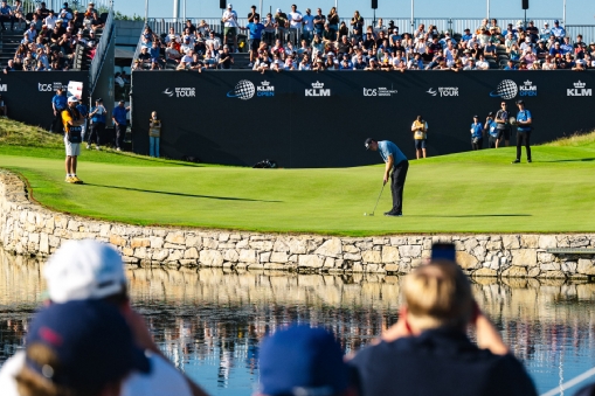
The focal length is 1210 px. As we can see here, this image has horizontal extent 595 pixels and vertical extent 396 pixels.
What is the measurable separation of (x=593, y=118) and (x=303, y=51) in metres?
10.5

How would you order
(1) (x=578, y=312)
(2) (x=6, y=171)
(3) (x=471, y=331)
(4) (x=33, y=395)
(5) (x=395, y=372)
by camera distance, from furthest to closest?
1. (2) (x=6, y=171)
2. (1) (x=578, y=312)
3. (3) (x=471, y=331)
4. (5) (x=395, y=372)
5. (4) (x=33, y=395)

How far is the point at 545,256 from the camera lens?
20.5 metres

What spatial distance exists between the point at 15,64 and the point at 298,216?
790 inches

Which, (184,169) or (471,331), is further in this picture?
(184,169)

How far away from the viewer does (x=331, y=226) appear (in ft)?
74.2

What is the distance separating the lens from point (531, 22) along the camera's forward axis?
148ft

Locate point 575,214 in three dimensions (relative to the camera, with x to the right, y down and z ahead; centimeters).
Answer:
(561, 33, 2399)

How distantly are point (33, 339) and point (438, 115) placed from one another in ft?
127

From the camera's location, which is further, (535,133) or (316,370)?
(535,133)

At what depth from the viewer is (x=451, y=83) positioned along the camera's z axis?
135ft

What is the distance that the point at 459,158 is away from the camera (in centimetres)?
3399

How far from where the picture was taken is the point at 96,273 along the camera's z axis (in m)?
4.09

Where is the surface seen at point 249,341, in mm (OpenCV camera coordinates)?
(-573, 1730, 14612)

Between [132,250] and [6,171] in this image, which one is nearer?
[132,250]

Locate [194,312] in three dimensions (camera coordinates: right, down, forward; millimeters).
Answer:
(-1432, 1602, 17035)

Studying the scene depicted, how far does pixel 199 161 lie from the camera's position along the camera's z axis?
41804mm

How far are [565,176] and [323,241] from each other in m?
9.68

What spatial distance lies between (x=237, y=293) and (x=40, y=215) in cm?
675

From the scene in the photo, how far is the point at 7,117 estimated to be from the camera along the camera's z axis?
4082 cm

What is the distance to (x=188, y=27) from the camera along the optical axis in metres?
44.6

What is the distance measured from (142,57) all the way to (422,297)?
38.8 metres

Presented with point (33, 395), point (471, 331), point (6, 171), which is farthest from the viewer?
point (6, 171)
